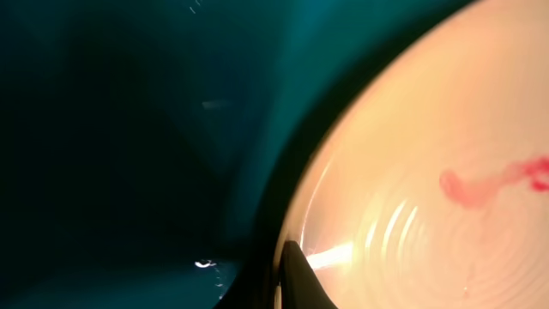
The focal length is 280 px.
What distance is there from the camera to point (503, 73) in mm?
96

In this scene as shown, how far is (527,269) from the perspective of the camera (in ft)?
0.391

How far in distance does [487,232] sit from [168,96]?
12.6 cm

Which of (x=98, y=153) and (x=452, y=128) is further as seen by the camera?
(x=452, y=128)

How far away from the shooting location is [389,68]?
0.086 metres

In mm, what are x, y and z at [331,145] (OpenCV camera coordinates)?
(17, -3, 88)

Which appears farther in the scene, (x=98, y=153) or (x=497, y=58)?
(x=497, y=58)

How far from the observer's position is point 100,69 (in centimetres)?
6.4

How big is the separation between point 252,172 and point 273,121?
17 millimetres

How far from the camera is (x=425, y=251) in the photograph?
0.104 m

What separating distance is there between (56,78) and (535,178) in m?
0.161

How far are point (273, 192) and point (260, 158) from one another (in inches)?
0.50

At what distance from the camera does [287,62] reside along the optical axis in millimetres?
76

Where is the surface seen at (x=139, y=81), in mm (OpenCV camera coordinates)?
(-33, -18, 67)

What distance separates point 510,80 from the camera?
3.81 inches

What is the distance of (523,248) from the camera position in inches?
4.56

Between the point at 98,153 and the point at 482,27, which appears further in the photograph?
the point at 482,27

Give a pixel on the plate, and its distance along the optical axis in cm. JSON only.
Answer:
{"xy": [430, 172], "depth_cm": 9.7}
